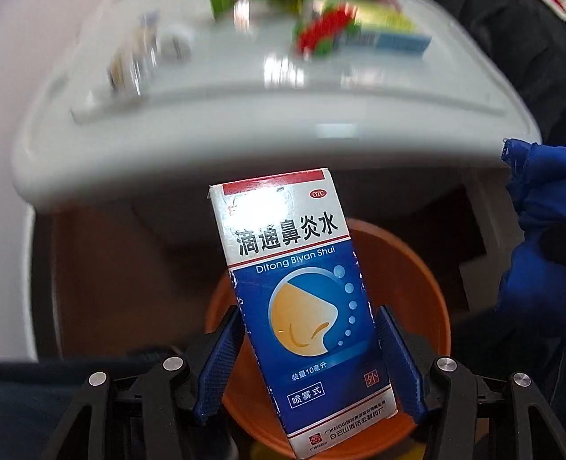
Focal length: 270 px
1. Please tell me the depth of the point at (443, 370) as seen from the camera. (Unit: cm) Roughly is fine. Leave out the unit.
6
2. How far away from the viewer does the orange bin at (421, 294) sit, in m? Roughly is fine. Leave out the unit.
0.27
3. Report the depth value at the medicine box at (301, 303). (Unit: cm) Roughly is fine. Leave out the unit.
10
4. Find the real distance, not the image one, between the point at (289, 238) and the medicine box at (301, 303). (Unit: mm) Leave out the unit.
24
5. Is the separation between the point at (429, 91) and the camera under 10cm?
Nope.
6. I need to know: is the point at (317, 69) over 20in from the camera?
Nope.
